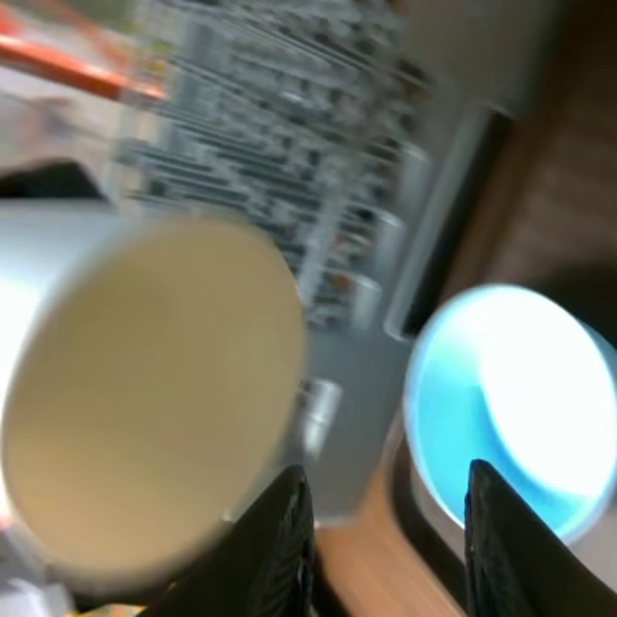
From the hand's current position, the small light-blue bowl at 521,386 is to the right.
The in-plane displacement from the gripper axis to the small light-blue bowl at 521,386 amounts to 7.8 cm to the right and 9.5 cm down.
